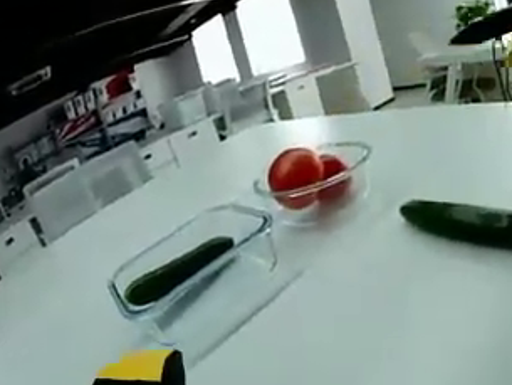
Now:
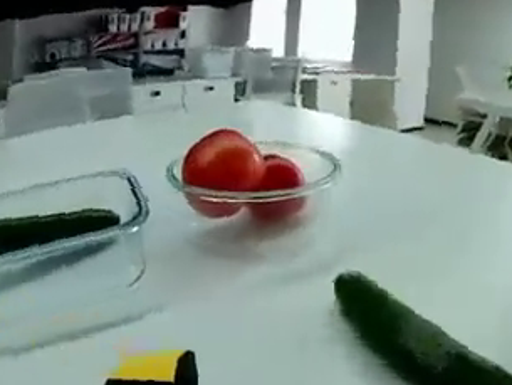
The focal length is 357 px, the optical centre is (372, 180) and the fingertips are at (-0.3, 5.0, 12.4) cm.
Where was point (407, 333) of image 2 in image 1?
[453, 213]
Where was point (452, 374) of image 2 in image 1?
[485, 223]
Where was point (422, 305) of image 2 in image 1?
[453, 198]
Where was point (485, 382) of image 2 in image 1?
[502, 218]
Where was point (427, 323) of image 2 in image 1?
[460, 205]
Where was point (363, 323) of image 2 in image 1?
[425, 224]
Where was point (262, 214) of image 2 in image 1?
[326, 197]
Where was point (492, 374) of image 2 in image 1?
[504, 213]
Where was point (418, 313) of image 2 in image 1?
[453, 203]
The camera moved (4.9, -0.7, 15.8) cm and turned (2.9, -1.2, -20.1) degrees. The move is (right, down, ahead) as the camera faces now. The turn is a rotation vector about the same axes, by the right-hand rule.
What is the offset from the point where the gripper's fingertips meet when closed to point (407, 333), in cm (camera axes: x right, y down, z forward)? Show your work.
Same point in image 1: (453, 213)
Lens distortion: too large to triangulate
Depth by eye: about 18.2 cm
Right of the camera: about 1.9 cm
Down from the camera: about 8.4 cm
Offset = (right, down, depth) - fingertips = (1.9, 8.4, 18.2) - (-0.3, 5.0, 12.4) = (2.2, 3.4, 5.8) cm
Between the fingers? no
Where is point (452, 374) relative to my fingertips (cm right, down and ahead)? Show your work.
Same point in image 1: (485, 223)
Lens distortion: too large to triangulate
Depth by eye: about 15.5 cm
Right of the camera: about 3.9 cm
Down from the camera: about 9.6 cm
Offset = (right, down, depth) - fingertips = (3.9, 9.6, 15.5) - (-0.3, 5.0, 12.4) = (4.2, 4.6, 3.1) cm
Between the fingers? no
